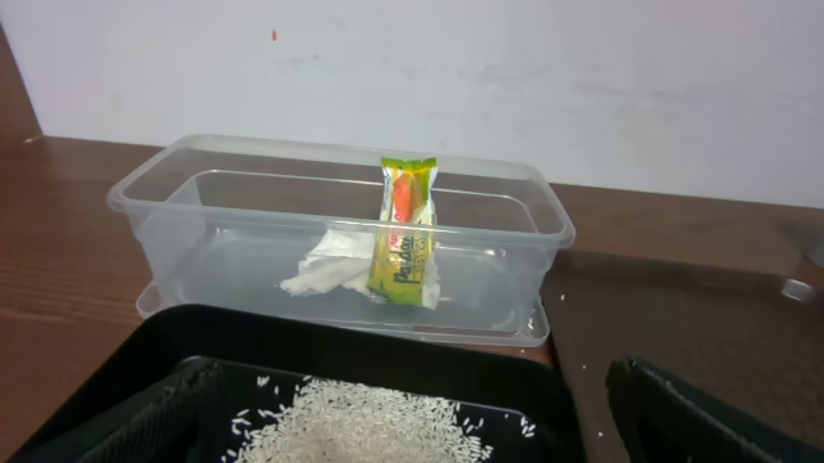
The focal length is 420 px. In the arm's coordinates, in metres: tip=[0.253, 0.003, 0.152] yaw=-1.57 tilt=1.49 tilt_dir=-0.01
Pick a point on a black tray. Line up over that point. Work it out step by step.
Black tray: at (281, 349)
Going straight down, the gripper lands: below the picture
Offset right in the picture ≈ -0.076 m
Offset up in the picture ≈ 0.141 m
Picture right, in the arm's axes = (cos(yaw), sin(yaw)) = (cos(-1.57), sin(-1.57)) = (0.001, -1.000)
Picture up, in the arm's axes = (-sin(yaw), cos(yaw)) = (1.000, 0.001)
Move = offset right × picture right + offset up × picture up = -0.076 × (0.001, -1.000) + 0.141 × (1.000, 0.001) = (0.141, 0.076) m
Target = tip + move = (0.253, 0.003) + (0.141, 0.076) = (0.394, 0.079) m
Length of the move = √(0.141² + 0.076²) = 0.160 m
Lined up already (within 0.02 m)? 0.160 ≥ 0.02, so no
